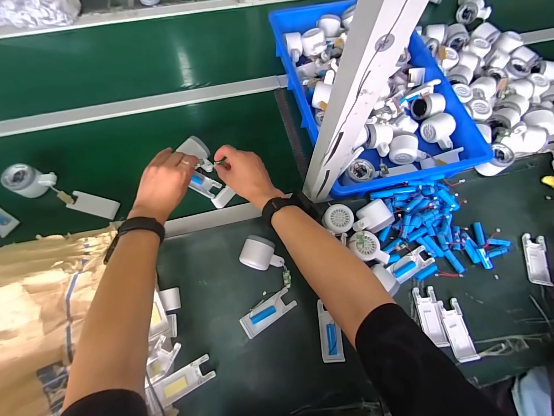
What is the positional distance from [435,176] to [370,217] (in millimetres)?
199

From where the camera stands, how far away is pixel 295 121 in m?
0.666

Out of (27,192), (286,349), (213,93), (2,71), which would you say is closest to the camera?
(286,349)

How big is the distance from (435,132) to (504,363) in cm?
48.6

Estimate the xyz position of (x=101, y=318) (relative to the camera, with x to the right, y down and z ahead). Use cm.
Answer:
(-20.6, 12.9, 30.9)

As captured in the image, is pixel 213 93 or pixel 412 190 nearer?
pixel 412 190

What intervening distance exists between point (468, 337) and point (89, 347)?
61.0cm

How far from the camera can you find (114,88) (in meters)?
0.913

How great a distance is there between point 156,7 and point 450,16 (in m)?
0.965

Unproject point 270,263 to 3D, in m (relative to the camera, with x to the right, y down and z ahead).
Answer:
(-0.013, 0.109, 0.517)

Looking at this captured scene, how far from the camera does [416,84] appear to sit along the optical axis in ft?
2.128

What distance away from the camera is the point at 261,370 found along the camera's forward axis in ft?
1.591

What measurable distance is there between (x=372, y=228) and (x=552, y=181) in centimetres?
47.0

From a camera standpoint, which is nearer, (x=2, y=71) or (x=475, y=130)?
(x=475, y=130)

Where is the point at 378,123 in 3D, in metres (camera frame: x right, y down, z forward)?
(0.228, -0.191, 0.596)

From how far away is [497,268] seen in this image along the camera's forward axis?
1.780 ft

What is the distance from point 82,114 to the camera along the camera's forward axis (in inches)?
25.70

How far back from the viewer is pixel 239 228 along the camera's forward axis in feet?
1.790

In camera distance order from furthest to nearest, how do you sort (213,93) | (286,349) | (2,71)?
(2,71) > (213,93) > (286,349)

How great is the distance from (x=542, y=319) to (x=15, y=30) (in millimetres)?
1527

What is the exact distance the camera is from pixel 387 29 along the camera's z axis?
8.59 inches

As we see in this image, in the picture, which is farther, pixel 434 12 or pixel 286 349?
pixel 434 12

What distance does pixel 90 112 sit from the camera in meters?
0.663
